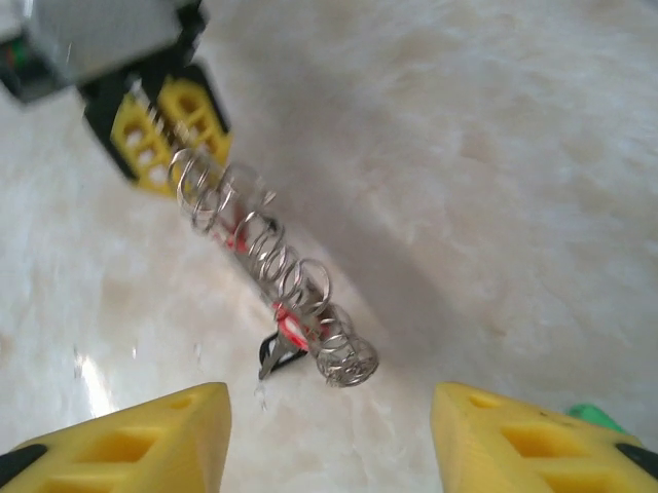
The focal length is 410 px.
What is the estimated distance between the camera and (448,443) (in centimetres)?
8.2

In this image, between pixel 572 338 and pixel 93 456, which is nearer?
pixel 93 456

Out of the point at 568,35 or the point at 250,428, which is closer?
the point at 250,428

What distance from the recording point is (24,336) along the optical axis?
277 millimetres

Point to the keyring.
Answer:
(268, 258)

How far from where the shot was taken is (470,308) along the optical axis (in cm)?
26.6

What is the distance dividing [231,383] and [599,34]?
0.440 metres

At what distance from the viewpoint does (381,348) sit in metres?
0.259

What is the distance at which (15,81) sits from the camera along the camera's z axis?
165mm

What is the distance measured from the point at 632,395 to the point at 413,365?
12.9 cm

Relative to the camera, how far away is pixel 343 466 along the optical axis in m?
0.230

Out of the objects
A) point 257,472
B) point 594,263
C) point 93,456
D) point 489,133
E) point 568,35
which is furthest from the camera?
point 568,35

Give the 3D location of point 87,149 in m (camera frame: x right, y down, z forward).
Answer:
(-0.211, -0.089, 0.350)

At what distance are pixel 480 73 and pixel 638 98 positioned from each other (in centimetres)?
13.1

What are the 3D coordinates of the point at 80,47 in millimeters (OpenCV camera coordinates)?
(-79, -65, 127)

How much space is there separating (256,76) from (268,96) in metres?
0.030

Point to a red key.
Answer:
(290, 327)

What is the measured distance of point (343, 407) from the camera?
244 mm

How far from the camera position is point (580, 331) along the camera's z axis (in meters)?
0.255
